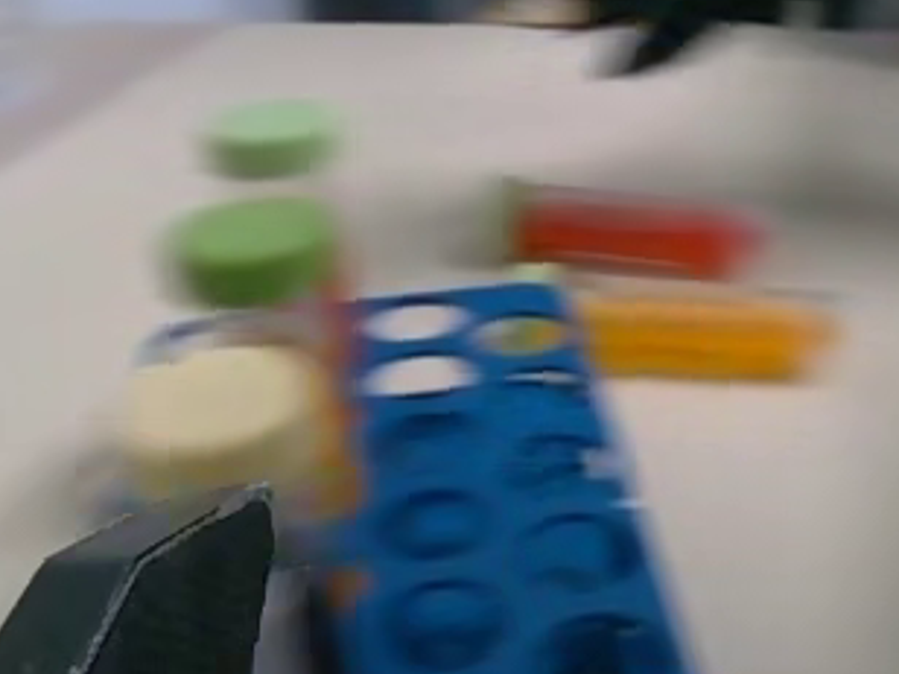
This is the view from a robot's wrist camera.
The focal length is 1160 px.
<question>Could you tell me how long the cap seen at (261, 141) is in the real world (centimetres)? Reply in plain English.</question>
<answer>The real-world length of the cap seen at (261, 141) comes to approximately 3 centimetres.</answer>
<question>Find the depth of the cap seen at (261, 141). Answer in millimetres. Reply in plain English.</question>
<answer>The distance between the lens and the cap seen at (261, 141) is 293 millimetres.</answer>
